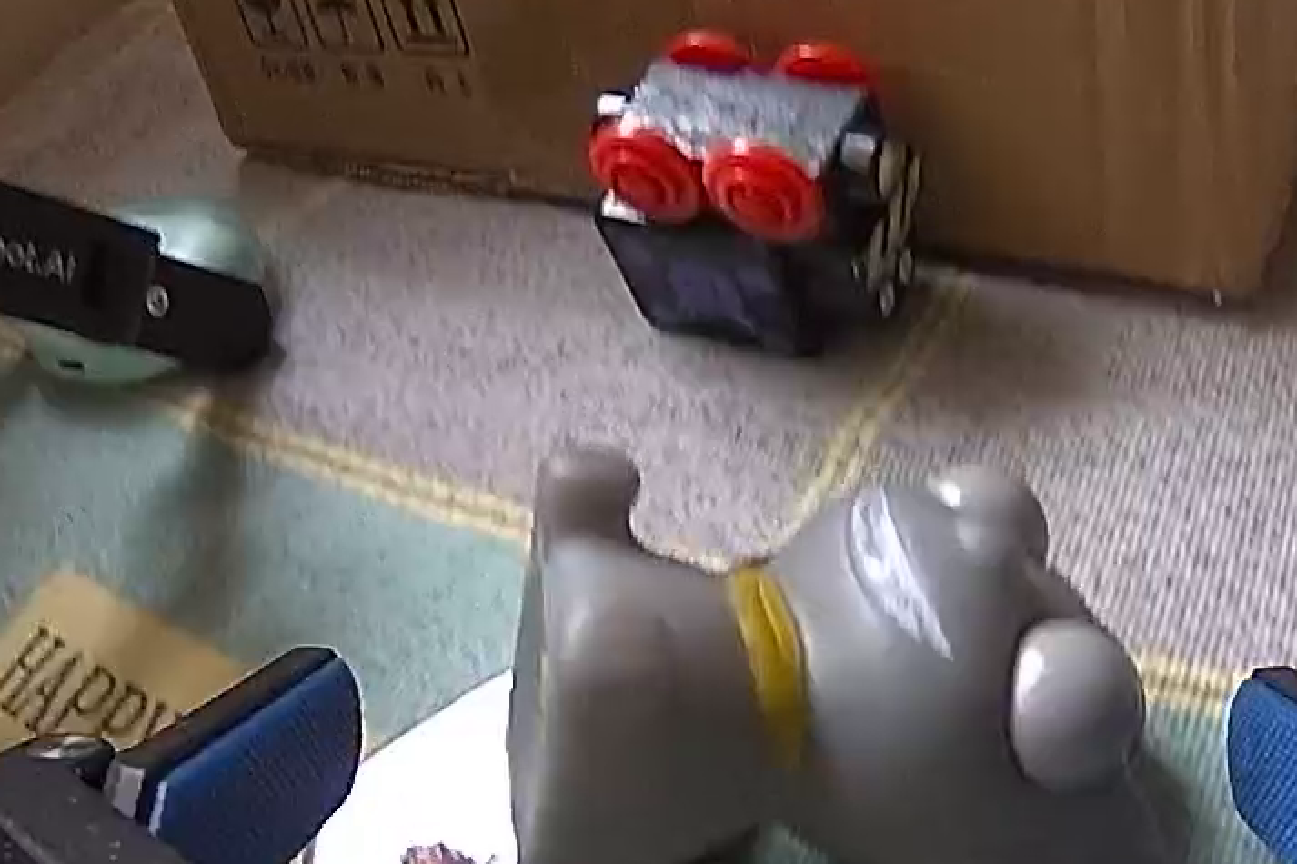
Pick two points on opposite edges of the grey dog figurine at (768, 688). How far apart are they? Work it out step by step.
Real span: about 6.3 cm
Edges: (512, 688), (1141, 688)
Span in the image = 1141 - 512 = 629 px
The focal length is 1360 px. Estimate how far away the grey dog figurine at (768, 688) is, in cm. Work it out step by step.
Distance = focal length * real span / span in the image = 1360 * 6.3 / 629 = 13.6 cm
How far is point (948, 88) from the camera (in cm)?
21.5
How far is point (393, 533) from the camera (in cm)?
21.4
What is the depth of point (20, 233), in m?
0.169
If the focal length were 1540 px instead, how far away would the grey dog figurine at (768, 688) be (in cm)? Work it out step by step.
Distance = focal length * real span / span in the image = 1540 * 6.3 / 629 = 15.4 cm
